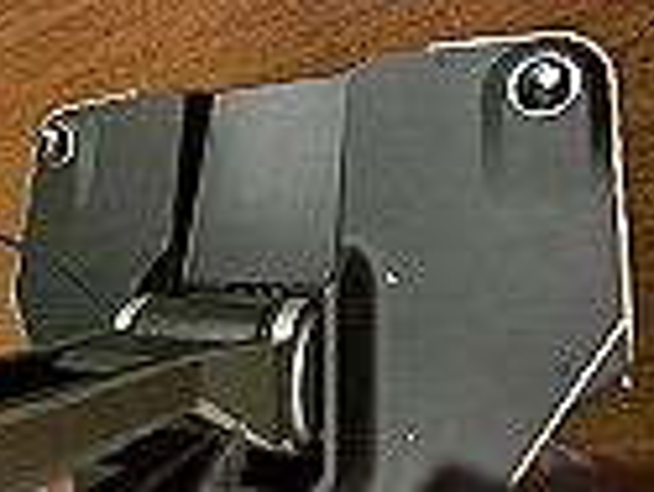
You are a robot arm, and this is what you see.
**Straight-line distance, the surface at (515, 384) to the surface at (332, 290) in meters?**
Approximately 0.165 m.

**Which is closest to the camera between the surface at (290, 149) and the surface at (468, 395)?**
The surface at (468, 395).

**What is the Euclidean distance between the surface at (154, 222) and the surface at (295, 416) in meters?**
Approximately 0.284 m.

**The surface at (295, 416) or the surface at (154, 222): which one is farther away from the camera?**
The surface at (154, 222).

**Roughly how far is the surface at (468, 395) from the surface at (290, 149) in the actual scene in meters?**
Approximately 0.307 m.

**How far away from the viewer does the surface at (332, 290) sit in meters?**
Approximately 0.388 m.

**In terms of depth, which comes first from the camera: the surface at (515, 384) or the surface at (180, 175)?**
The surface at (515, 384).

